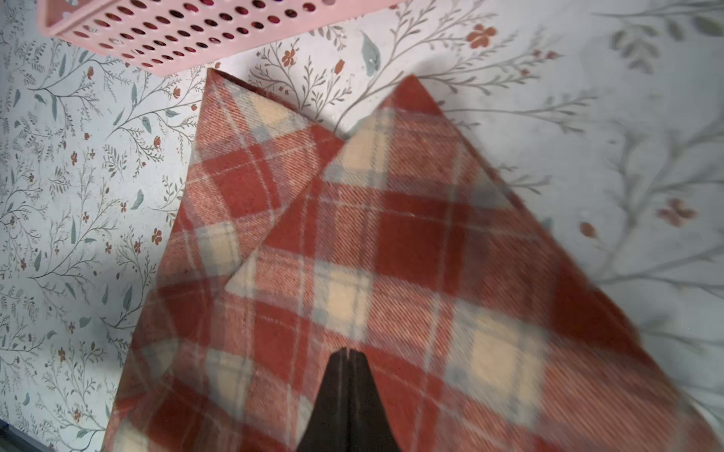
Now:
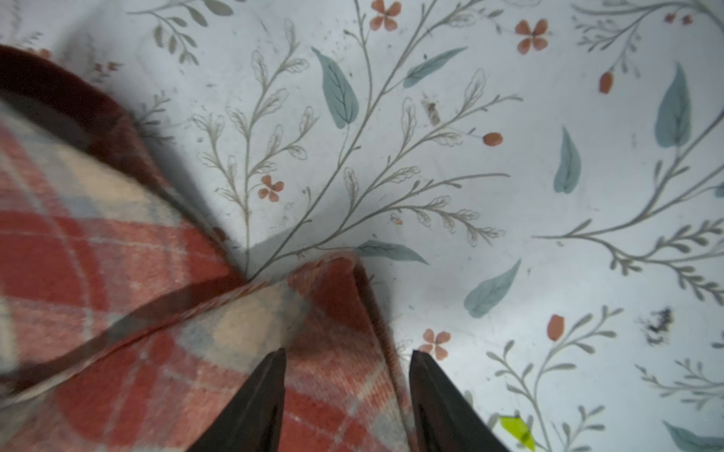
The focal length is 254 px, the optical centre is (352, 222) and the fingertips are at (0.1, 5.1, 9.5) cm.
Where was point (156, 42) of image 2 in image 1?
[610, 44]
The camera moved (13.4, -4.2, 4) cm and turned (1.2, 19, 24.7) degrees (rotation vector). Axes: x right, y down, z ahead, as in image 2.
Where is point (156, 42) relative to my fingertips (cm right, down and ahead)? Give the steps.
In image 1: (610, 44)
Lens distortion: small
Corrected for the turn = (610, 44) rotated by (-1.2, -19, -24.7) degrees = (407, 25)
Parallax in x = 407 - 156 = 251 px
Pixels from centre = 407 - 352 = 55 px
Depth = (focal length * move right - pixels from centre * move ahead) / parallax = (254 * 13.4 - 55 * 4) / 251 = (3403.6 - 220) / 251 = 3183.6 / 251 = 12.7 cm
Right of the camera ≈ -9.9 cm
Down from the camera ≈ -8.4 cm
From the fingertips = (right, down, depth) - fingertips = (-9.9, -8.4, 12.7) - (0.1, 5.1, 9.5) = (-10.0, -13.5, 3.2) cm
Is that point where the fingertips would close? no
